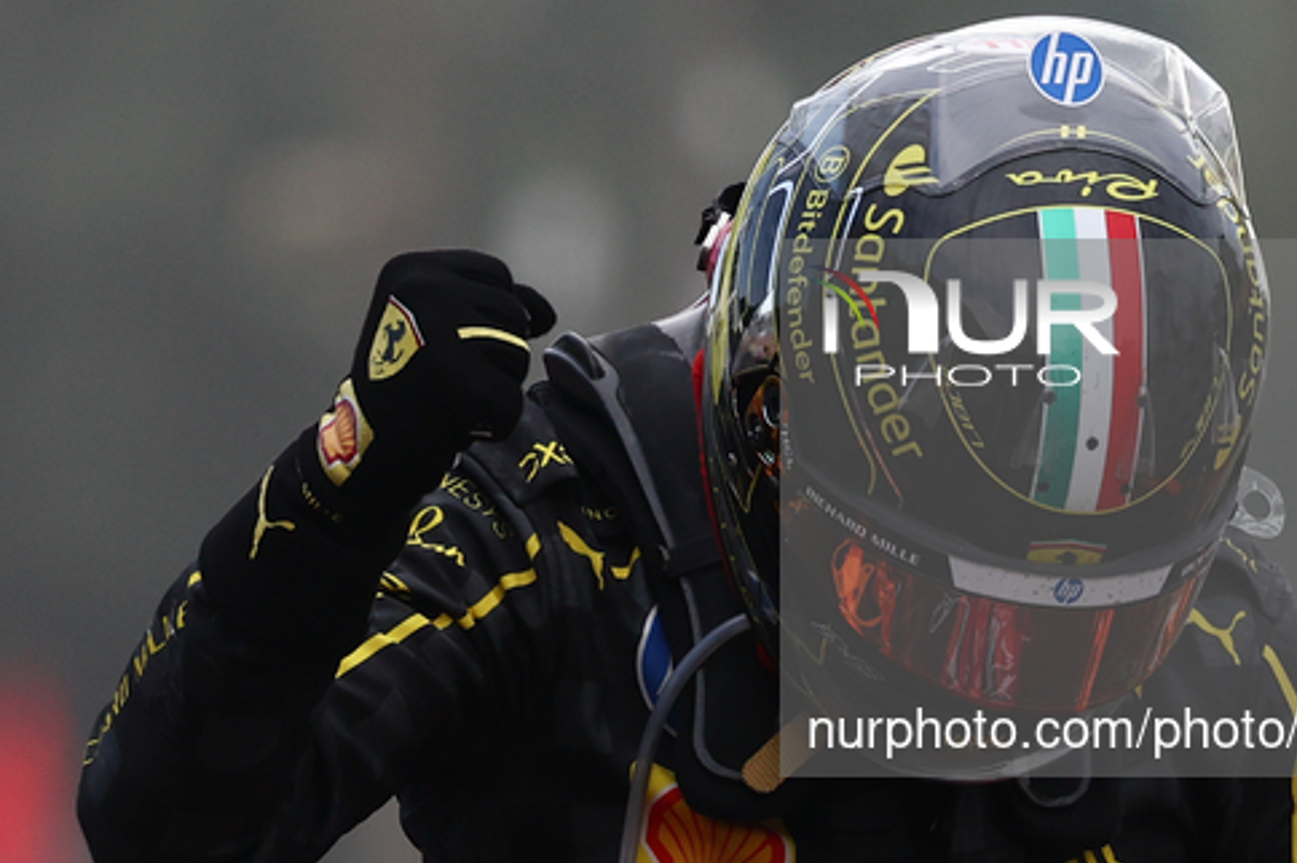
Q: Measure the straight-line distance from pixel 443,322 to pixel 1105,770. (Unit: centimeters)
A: approx. 54 centimeters
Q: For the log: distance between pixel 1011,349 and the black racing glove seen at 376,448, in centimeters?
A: approx. 33 centimeters
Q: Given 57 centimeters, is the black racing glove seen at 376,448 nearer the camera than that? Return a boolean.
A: false
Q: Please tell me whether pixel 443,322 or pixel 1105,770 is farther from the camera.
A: pixel 1105,770
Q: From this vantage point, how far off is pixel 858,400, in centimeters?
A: approx. 145 centimeters
